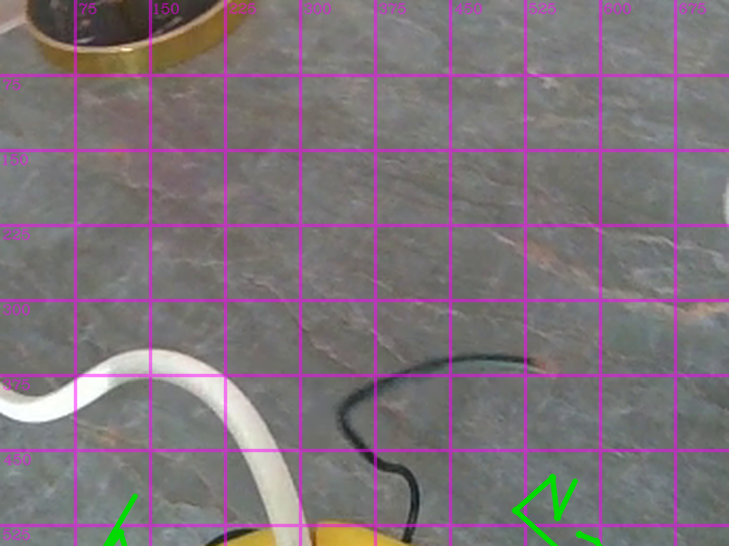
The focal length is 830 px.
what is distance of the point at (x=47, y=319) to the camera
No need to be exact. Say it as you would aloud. Three hundred ninety-three millimetres.
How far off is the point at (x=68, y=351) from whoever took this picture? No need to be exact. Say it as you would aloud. Three hundred eighty millimetres.
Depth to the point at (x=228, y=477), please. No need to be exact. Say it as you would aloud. Three hundred thirty-four millimetres.
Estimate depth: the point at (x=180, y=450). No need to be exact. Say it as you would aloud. Three hundred forty-four millimetres.
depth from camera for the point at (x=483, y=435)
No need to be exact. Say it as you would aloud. Three hundred thirty-six millimetres.
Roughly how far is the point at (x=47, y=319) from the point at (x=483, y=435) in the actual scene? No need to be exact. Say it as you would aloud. Two hundred fourteen millimetres.
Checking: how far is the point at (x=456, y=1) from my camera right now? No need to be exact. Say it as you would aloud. Five hundred nineteen millimetres.
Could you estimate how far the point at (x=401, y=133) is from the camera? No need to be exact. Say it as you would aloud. Four hundred forty-eight millimetres.
